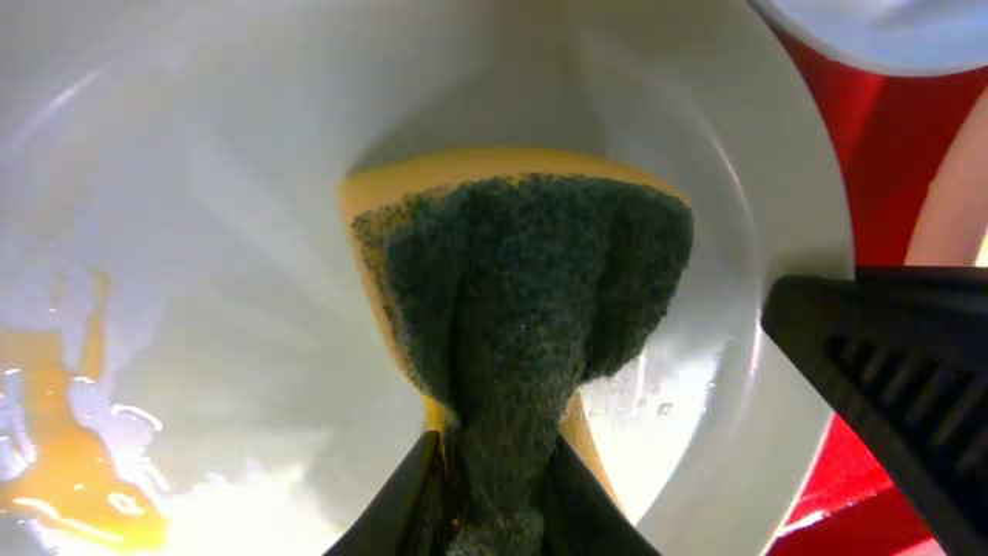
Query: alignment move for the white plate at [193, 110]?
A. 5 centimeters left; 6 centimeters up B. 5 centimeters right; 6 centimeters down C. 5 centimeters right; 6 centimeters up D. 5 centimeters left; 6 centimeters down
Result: A.
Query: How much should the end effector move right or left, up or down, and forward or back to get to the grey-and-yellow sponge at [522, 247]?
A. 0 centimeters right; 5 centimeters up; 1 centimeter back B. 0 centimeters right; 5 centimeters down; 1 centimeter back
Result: A.
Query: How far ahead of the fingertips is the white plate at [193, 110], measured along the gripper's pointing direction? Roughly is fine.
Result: 1 centimeter
